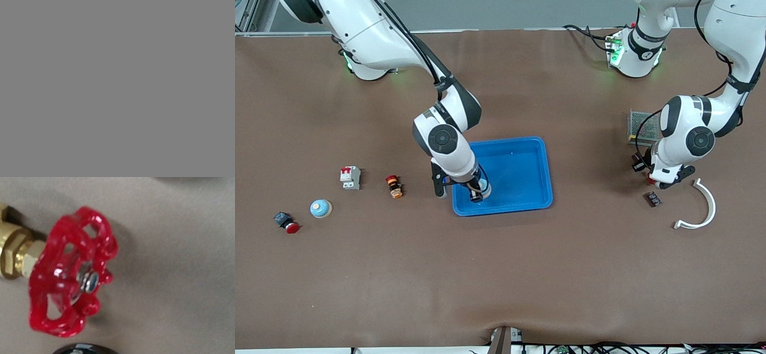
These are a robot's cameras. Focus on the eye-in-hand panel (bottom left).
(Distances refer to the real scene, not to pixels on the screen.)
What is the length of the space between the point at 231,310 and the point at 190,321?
0.78 inches

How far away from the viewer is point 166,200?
125 mm

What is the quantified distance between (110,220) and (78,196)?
0.018m

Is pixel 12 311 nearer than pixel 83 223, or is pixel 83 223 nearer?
pixel 83 223

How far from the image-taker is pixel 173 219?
0.127 metres

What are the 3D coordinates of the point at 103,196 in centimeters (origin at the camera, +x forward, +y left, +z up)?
(12.7, 0.6, 3.0)

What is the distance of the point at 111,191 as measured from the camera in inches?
4.95

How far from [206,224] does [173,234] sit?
14mm

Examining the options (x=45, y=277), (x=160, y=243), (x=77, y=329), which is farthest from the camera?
(x=160, y=243)

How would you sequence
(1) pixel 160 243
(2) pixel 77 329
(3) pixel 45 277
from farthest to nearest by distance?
(1) pixel 160 243
(2) pixel 77 329
(3) pixel 45 277

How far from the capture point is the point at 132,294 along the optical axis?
5.42 inches

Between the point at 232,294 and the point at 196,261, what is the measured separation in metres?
0.023

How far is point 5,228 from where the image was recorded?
114 millimetres

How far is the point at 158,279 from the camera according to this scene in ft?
0.442

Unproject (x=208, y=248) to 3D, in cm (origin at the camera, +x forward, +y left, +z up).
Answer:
(12.9, -4.0, 0.7)

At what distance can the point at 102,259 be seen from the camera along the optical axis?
0.378 ft

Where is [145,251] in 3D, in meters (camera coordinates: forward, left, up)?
(0.132, -0.013, 0.006)

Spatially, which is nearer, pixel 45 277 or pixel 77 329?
pixel 45 277

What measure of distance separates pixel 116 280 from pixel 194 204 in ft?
0.160

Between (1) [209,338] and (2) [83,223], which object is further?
(1) [209,338]

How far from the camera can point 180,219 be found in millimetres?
127

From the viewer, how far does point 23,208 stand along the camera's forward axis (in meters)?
0.131
